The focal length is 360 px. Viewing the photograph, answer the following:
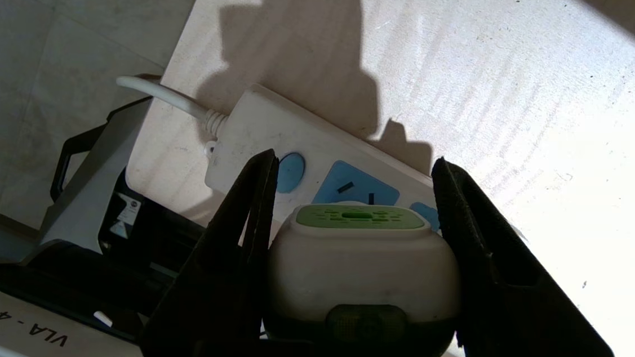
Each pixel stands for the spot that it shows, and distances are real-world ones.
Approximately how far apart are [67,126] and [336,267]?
1158 mm

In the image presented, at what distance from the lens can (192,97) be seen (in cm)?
19.7

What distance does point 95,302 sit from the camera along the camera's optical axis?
383 millimetres

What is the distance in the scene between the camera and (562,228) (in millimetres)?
203

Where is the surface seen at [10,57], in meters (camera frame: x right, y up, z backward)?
(-0.786, 0.311, -0.955)

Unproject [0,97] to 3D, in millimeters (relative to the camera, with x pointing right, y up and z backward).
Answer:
(-841, 214, -989)

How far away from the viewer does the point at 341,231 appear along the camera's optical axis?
82 mm

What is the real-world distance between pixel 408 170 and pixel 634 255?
14.6cm

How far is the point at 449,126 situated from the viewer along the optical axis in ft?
0.629

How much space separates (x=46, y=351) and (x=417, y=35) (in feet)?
1.218

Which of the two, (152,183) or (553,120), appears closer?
(553,120)

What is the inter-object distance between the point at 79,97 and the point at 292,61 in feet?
3.301

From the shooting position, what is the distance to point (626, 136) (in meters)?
0.188

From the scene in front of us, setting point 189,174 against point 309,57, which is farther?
point 189,174

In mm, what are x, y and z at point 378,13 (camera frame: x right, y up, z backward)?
(30, 81, -179)

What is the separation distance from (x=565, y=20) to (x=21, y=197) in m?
1.334

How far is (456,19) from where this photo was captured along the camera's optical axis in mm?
177

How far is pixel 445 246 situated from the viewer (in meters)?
0.084

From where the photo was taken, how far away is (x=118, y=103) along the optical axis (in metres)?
0.970

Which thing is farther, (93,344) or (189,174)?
(93,344)

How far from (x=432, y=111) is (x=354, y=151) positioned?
51mm
